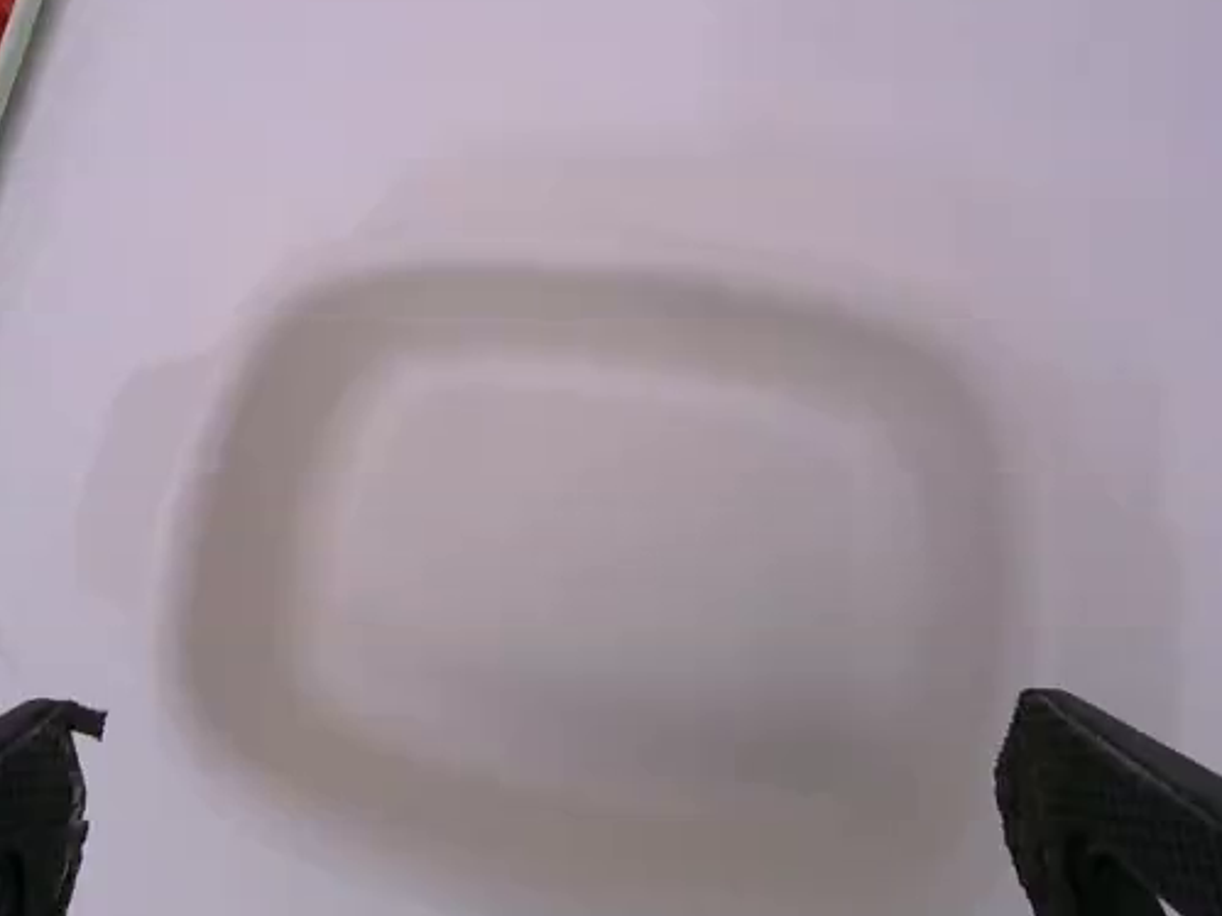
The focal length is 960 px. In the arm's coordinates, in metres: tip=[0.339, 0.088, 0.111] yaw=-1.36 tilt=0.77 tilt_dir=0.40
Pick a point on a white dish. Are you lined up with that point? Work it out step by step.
White dish: pixel (588, 564)
Going straight down, the gripper lands at: (662, 722)
Gap right in the image ≈ -0.017 m
Gap up in the image ≈ 0.038 m
Image right, in the arm's axes = (cos(yaw), sin(yaw)) = (cos(-1.36), sin(-1.36)) = (0.209, -0.978)
Image up, in the arm's axes = (-sin(yaw), cos(yaw)) = (0.978, 0.209)
Move = gap right * image right + gap up * image up = -0.017 * (0.209, -0.978) + 0.038 * (0.978, 0.209) = (0.034, 0.025) m
Target = tip + move = (0.339, 0.088) + (0.034, 0.025) = (0.373, 0.113) m
Length of the move = sqrt(0.034^2 + 0.025^2) = 0.042 m
Lined up (within 0.02 m)? 0.042 >= 0.02, so no
